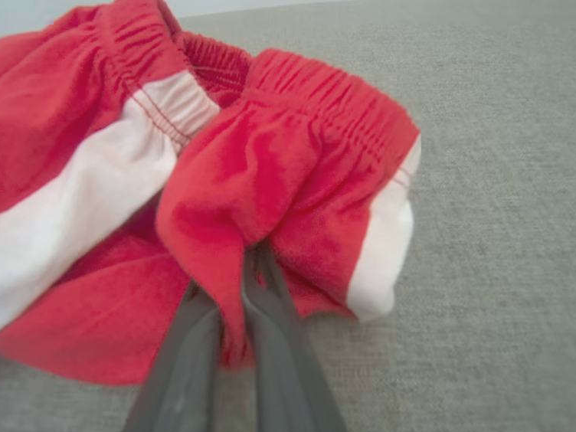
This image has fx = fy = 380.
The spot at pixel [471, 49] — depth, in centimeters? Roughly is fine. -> Approximately 21 centimeters.
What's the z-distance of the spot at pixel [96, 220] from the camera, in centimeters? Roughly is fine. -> About 9 centimeters from the camera.
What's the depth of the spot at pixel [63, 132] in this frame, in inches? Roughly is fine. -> 4 inches.
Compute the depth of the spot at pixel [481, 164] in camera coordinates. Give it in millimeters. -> 147 millimeters.
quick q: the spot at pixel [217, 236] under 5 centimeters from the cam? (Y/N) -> N.
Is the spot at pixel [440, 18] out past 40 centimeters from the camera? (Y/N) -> N.
